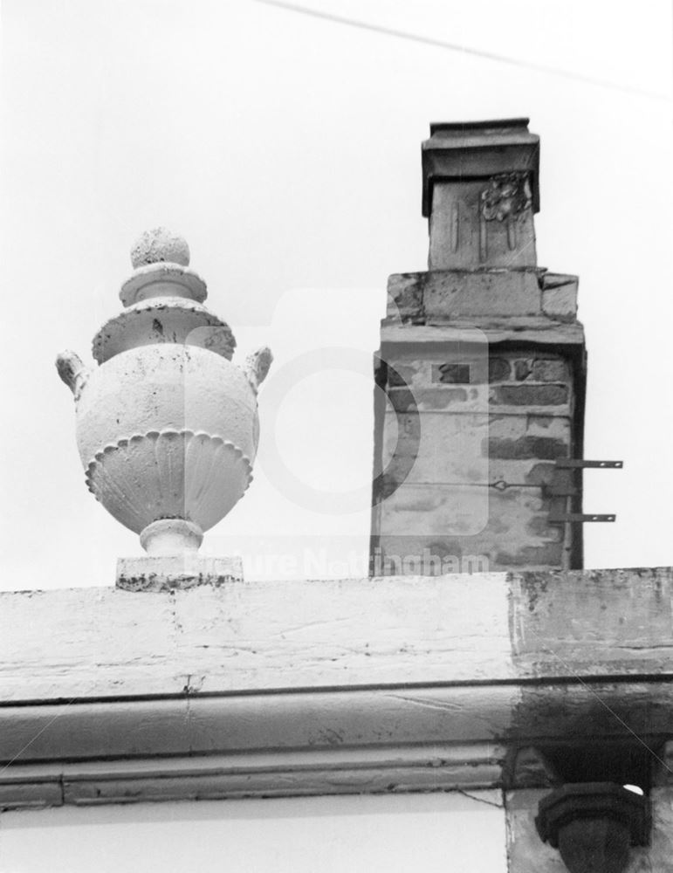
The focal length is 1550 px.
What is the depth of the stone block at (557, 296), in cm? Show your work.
Opposite edges: (559, 273), (559, 320)
Physical span ≈ 16.0 cm
Apparent span = 320 - 273 = 47 px
Distance from the camera = focal length * physical span / apparent span = 1550 * 16.0 / 47 = 527.7 cm
